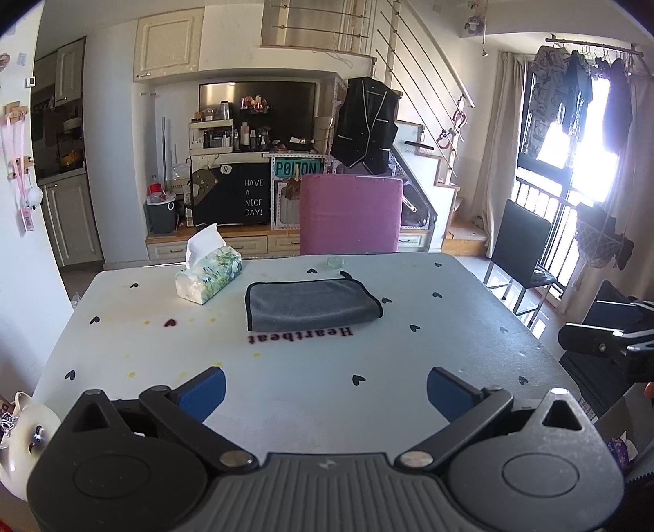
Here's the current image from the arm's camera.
Q1. how about the surface at (140, 83), is it farther than 3 meters from the camera
(Y/N)
A1. N.

Q2. Is the pale table located at (122, 327) located more distant from the camera compared to the surface at (237, 406)? (Y/N)
A2. Y.

Q3. Find the depth of the tissue box located at (208, 276). Measure in meters.
A3. 0.67 meters.

